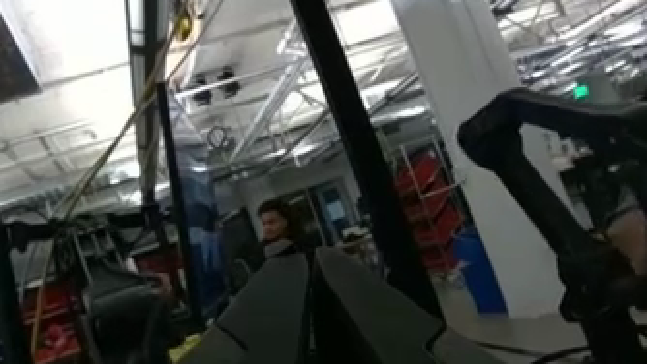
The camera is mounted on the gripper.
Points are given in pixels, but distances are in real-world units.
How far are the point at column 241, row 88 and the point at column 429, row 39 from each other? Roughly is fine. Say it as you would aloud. One hundred fifty-five centimetres
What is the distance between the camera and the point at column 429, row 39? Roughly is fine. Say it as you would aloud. Three hundred forty-six centimetres
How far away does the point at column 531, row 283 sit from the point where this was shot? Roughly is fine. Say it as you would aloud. Three hundred thirty-four centimetres
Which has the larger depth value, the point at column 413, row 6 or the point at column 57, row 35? The point at column 413, row 6
